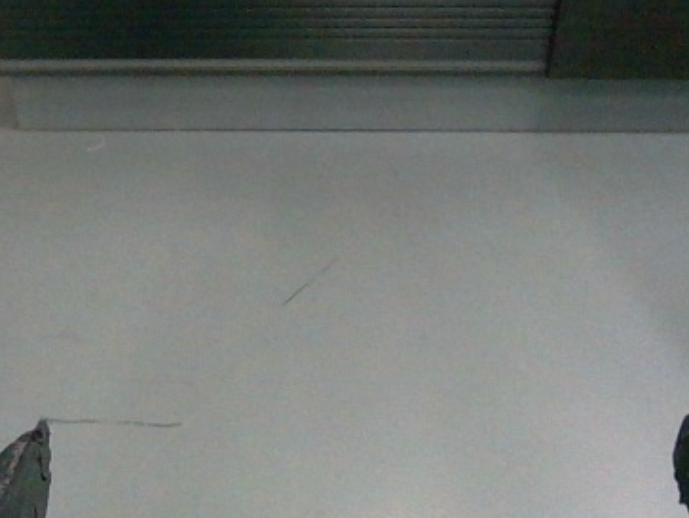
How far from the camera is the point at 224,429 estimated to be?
36.94 inches

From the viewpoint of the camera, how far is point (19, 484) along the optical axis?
0.084 meters

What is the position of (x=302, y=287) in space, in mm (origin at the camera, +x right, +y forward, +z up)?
(-69, 1233, -47)

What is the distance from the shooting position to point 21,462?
8.7cm

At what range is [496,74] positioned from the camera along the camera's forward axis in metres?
1.752

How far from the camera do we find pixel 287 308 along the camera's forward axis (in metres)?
1.180

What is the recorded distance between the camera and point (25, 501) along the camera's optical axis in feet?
0.284

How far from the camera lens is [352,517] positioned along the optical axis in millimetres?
829

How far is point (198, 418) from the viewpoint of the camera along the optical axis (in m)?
0.953

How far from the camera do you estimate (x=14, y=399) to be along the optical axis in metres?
0.965

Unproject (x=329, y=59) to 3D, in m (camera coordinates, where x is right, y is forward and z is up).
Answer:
(-0.036, 1.708, 0.443)
